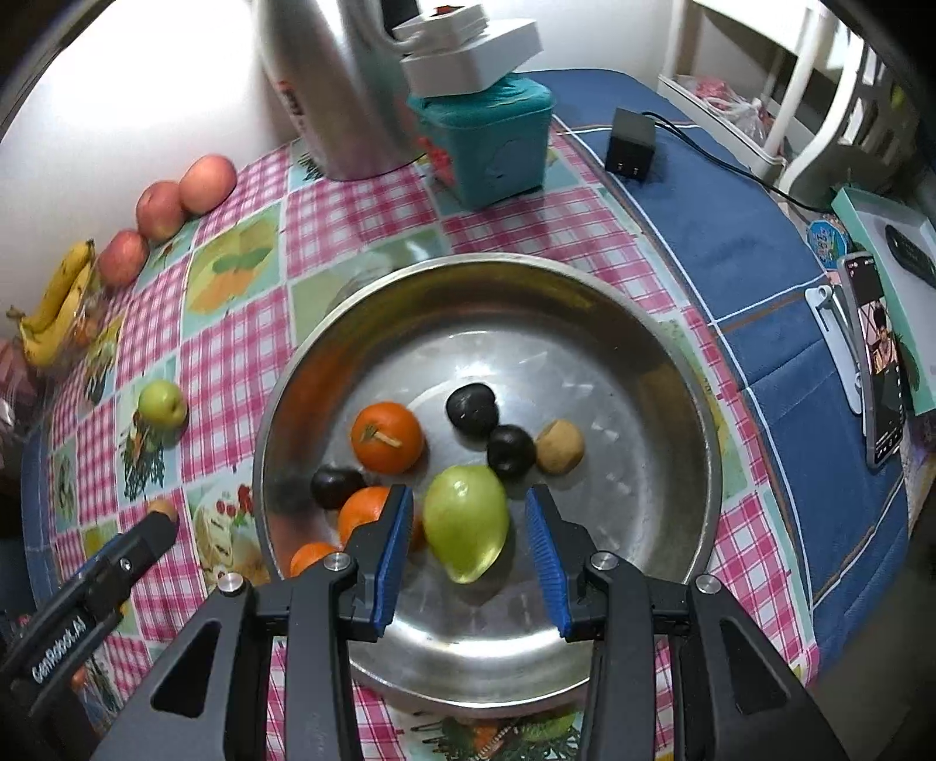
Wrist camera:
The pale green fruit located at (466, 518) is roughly 3.7 centimetres across.
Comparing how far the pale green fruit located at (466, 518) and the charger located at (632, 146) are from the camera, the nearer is the pale green fruit.
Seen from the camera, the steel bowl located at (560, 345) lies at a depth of 19.0 centimetres.
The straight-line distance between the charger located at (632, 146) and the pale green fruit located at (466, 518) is 27.8 centimetres.
